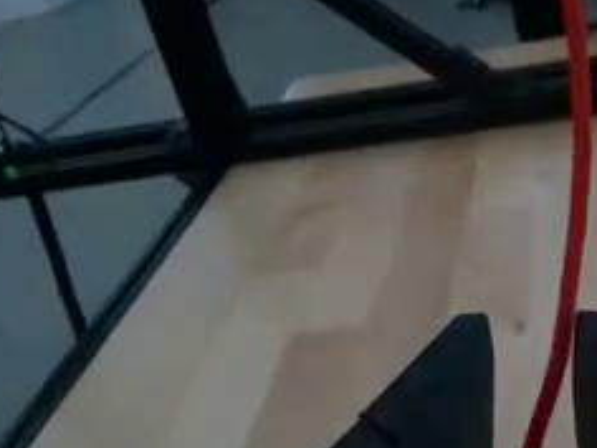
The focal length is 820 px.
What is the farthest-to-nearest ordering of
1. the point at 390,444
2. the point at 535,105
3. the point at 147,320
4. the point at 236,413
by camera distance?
the point at 535,105 > the point at 147,320 > the point at 236,413 > the point at 390,444

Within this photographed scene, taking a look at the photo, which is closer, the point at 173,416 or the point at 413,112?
the point at 173,416

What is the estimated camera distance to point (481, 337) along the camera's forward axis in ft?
0.309

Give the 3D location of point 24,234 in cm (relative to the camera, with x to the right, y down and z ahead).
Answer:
(-80.4, 2.9, 266.8)

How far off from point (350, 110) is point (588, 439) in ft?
1.983

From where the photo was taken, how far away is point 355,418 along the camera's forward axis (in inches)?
14.89

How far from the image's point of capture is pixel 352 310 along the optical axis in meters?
0.455

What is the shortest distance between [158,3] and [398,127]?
0.646 ft

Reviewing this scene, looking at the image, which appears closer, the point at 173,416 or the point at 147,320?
the point at 173,416

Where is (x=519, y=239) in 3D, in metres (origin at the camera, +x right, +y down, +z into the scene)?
(0.129, 0.009, 0.466)

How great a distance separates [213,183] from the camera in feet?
2.179

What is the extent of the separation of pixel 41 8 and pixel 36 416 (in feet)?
16.583

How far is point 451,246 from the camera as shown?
480 millimetres

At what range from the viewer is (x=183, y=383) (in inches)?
17.49

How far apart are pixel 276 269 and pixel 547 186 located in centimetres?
17.8

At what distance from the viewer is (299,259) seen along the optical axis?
52.0 centimetres

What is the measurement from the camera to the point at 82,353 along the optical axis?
1.631 ft

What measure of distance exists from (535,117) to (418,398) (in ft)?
1.813

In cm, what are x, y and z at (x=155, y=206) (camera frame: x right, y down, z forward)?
(-10.9, -1.4, 68.3)

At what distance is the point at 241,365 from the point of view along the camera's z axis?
441mm

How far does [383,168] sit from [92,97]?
10.056 ft

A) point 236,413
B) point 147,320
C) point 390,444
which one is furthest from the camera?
point 147,320

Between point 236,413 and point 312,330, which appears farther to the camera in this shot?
point 312,330
